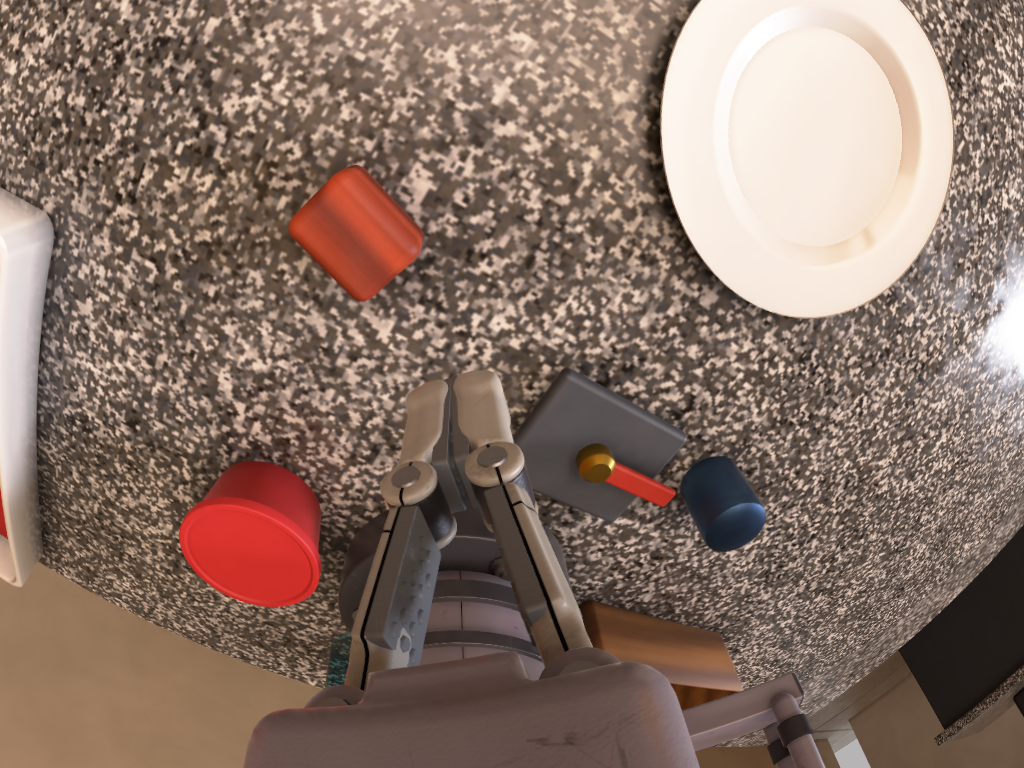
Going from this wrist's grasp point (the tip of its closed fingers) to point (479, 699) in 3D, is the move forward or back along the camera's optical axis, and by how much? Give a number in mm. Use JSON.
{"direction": "back", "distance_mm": 76}

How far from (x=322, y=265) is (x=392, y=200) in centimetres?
5.6

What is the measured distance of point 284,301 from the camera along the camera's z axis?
1.061 feet

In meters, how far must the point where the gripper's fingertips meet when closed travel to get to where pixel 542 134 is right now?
0.228

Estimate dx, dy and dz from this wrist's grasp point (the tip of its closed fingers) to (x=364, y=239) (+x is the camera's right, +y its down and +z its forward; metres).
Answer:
(-0.065, -0.089, 0.138)

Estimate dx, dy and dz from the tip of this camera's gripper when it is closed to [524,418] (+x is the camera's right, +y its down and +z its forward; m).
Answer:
(0.022, 0.013, 0.256)

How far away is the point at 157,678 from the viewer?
65.61 inches

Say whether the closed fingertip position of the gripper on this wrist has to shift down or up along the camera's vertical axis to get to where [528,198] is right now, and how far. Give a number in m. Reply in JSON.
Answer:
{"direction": "up", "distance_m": 0.124}

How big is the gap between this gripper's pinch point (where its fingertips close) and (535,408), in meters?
0.246

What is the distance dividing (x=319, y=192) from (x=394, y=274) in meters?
0.061

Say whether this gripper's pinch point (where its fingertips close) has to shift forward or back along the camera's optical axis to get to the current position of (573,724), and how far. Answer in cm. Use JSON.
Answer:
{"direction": "back", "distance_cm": 8.2}

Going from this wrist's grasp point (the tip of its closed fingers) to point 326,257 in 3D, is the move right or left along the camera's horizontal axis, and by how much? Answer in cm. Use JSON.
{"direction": "left", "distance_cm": 8.7}

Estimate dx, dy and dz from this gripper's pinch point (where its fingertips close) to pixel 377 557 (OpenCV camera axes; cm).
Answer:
(-1.1, 1.8, -4.1)

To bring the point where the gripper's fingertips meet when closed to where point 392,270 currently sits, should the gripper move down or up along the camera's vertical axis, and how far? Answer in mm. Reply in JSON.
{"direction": "up", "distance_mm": 74}

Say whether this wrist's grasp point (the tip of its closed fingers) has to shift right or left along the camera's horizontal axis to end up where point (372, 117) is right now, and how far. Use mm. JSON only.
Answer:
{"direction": "left", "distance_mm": 68}

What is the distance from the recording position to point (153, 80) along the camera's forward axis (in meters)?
0.240

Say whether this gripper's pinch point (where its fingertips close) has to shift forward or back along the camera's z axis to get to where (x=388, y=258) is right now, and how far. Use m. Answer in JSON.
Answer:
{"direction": "forward", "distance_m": 0.145}

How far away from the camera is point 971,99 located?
27.6cm

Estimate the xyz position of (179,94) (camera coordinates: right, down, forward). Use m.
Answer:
(-0.205, -0.179, 0.248)

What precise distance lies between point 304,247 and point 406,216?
0.202 feet
